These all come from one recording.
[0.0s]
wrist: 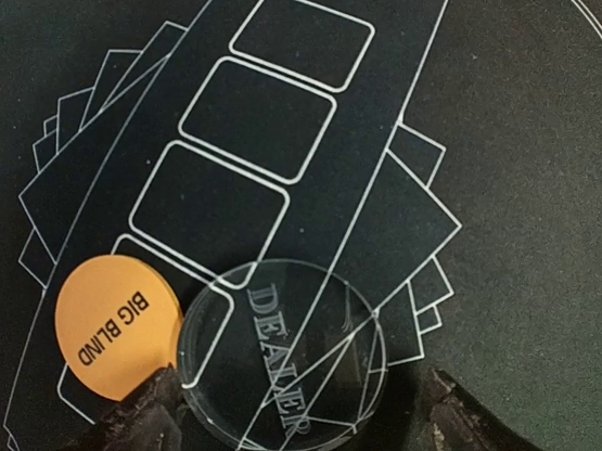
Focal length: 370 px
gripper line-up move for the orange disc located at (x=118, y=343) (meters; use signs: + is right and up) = [-0.06, +0.00]
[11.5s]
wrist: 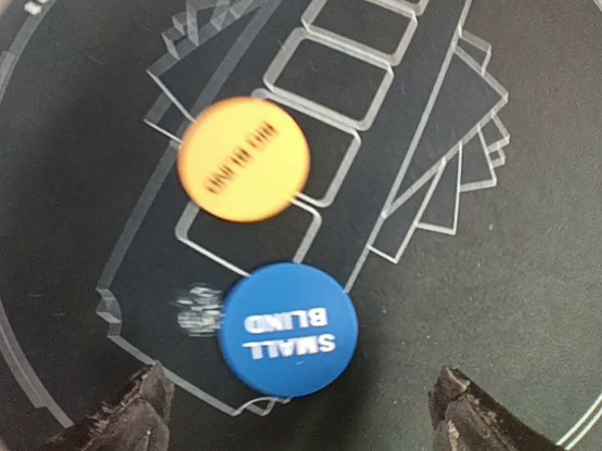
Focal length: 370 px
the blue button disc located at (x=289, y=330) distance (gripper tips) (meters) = 0.03
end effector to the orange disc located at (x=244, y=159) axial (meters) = 0.07
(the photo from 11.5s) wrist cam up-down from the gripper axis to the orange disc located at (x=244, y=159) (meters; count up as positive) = +0.04
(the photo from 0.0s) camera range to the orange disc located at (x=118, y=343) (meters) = 0.10
